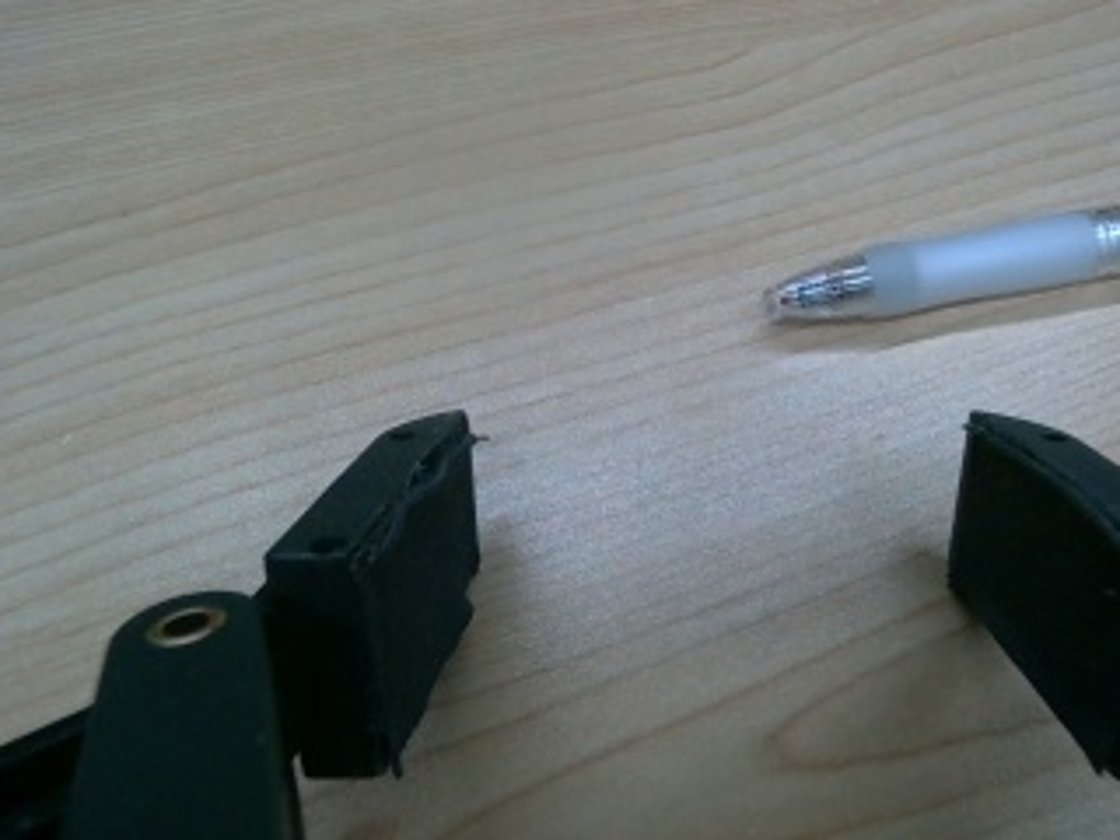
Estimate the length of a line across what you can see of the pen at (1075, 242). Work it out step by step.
Actual span ≈ 1.1 cm
Endpoints: (1070, 214), (1083, 279)
Apparent span = √((1083 − 1070)² + (279 − 214)²) = 66 px
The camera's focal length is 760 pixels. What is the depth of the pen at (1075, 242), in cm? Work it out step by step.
Depth = focal length × actual span / apparent span = 760 × 1.1 / 66 = 12.7 cm
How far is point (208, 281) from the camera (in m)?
0.134
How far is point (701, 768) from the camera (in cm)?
9.6
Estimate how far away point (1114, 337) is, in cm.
12.7
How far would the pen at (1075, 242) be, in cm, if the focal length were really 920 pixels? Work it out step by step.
Depth = focal length × actual span / apparent span = 920 × 1.1 / 66 = 15.3 cm
